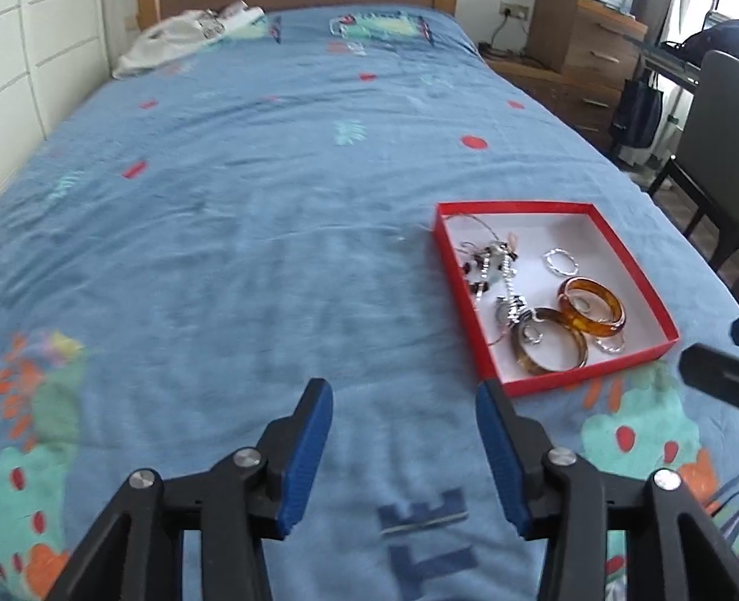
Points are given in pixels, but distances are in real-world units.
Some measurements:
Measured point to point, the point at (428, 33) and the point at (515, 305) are 126.9 cm apart.
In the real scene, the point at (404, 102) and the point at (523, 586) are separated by 75.8 cm, point to point.
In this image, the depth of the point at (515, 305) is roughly 32.6 cm.
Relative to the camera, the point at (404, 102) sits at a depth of 65.6 cm.
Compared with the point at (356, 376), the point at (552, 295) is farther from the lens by 5.8 cm.
